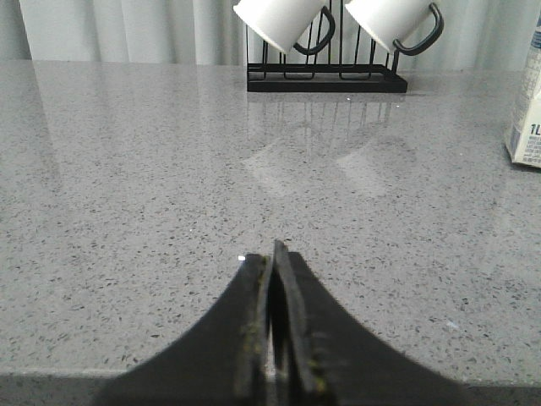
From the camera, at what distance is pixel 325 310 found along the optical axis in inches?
3.30

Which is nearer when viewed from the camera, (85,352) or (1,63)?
(85,352)

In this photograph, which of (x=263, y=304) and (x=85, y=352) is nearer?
(x=263, y=304)

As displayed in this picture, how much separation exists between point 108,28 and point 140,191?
0.53 metres

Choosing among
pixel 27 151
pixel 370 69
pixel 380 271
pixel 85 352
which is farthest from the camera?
pixel 370 69

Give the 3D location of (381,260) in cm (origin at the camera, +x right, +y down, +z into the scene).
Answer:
(6.4, 4.4, 24.0)

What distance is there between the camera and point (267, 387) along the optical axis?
155 mm

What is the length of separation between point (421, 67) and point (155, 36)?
0.47 meters

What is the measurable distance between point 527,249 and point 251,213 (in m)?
0.17

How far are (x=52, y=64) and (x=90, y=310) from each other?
0.64m

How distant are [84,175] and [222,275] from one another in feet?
0.57

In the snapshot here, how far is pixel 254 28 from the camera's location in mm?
511

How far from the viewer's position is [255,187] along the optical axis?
1.047 feet

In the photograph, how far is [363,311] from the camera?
0.20 metres

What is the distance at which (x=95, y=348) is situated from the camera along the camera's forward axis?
0.597 feet

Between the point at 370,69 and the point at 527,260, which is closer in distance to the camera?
the point at 527,260

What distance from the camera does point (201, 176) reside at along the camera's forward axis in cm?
33.6

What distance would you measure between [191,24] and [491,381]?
0.70m

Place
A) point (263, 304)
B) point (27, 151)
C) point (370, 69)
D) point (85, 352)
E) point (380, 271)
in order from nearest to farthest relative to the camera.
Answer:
point (263, 304) < point (85, 352) < point (380, 271) < point (27, 151) < point (370, 69)

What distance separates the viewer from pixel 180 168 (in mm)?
348

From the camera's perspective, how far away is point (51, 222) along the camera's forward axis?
0.889ft

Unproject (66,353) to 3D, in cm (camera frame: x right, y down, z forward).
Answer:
(-8.8, 7.3, 18.0)

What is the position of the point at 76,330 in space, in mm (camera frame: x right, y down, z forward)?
(-89, 67, 191)
